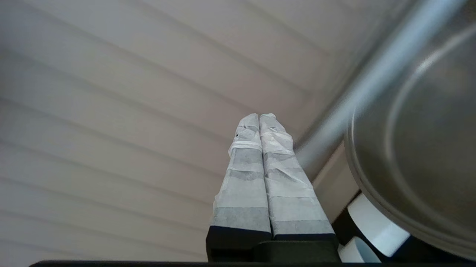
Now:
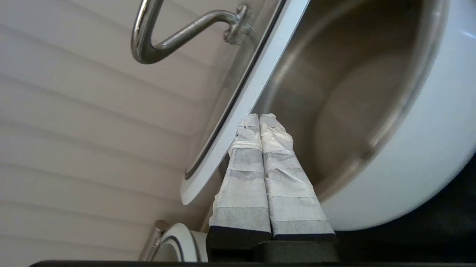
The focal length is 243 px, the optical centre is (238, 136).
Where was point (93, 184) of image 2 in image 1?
[190, 166]
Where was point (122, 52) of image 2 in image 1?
[241, 31]
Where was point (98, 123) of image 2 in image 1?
[204, 106]
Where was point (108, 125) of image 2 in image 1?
[214, 108]
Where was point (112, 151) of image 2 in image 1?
[212, 135]
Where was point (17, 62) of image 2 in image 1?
[139, 37]
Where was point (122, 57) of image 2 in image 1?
[240, 36]
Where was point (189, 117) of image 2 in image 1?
[294, 106]
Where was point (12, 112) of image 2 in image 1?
[128, 88]
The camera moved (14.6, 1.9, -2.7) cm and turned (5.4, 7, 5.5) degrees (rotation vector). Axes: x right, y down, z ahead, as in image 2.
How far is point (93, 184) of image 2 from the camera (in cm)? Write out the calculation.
Same point in image 1: (190, 166)
Lens distortion: small
Corrected for the turn = (190, 166) rotated by (-5.4, -7, -5.5) degrees = (162, 197)
Parallax in x = 162 - 93 = 69 px
Pixels from centre = 162 - 238 = -76 px
Depth = (focal length × move right - pixels from centre × move ahead) / parallax = (243 × 14.6 - (-76) × (-2.7)) / 69 = (3547.8 - 205.2) / 69 = 3342.6 / 69 = 48.4 cm
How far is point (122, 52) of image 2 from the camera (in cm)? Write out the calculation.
Same point in image 1: (241, 31)
Lens distortion: small
Corrected for the turn = (241, 31) rotated by (-5.4, -7, -5.5) degrees = (203, 58)
Parallax in x = 203 - 122 = 81 px
Pixels from centre = 203 - 238 = -35 px
Depth = (focal length × move right - pixels from centre × move ahead) / parallax = (243 × 14.6 - (-35) × (-2.7)) / 81 = (3547.8 - 94.5) / 81 = 3453.3 / 81 = 42.6 cm
